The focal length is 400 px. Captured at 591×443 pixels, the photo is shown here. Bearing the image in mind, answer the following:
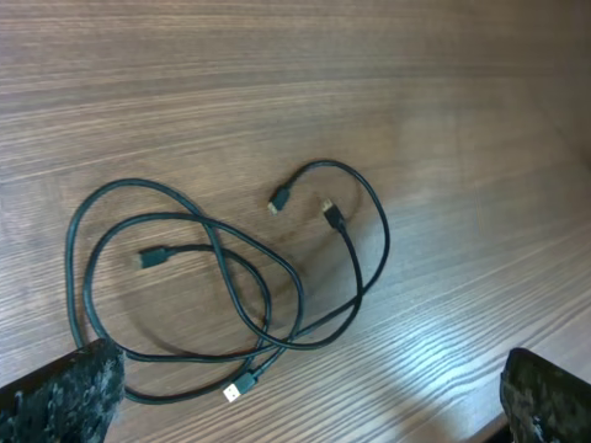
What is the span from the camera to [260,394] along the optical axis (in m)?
0.381

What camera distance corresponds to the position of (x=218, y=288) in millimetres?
364

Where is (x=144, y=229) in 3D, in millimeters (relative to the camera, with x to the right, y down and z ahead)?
(-124, 7, 336)

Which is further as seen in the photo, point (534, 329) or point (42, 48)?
point (534, 329)

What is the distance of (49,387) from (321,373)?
1.214 feet

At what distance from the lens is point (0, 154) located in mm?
294

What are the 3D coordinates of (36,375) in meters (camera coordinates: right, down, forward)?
(-0.047, 0.028, 0.074)

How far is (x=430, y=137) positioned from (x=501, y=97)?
15.5cm

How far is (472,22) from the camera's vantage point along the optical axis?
513mm

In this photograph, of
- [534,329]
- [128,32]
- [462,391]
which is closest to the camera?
[128,32]

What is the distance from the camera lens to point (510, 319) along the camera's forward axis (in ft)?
1.806

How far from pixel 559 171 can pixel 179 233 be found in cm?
58.4

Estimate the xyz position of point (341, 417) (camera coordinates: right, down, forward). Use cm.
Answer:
(5.0, 21.0, 42.3)

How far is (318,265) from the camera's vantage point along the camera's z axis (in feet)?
1.343

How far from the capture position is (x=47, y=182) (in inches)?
12.04

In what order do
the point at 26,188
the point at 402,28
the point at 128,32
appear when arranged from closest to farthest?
1. the point at 26,188
2. the point at 128,32
3. the point at 402,28

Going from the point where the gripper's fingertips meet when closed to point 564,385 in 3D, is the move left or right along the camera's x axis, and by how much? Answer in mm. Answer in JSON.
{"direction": "right", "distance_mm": 46}

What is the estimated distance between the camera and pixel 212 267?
0.361 metres

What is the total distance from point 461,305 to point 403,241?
0.131 meters

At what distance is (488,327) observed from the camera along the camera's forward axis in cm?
52.9

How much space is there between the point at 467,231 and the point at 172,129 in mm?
378

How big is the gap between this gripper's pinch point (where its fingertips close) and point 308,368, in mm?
330

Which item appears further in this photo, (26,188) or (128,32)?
(128,32)

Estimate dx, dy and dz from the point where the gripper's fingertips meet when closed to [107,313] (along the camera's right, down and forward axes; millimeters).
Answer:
(-153, 39, 229)

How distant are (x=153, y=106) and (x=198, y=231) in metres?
0.112

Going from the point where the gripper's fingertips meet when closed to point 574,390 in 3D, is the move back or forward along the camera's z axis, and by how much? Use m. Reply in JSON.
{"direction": "back", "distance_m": 0.027}
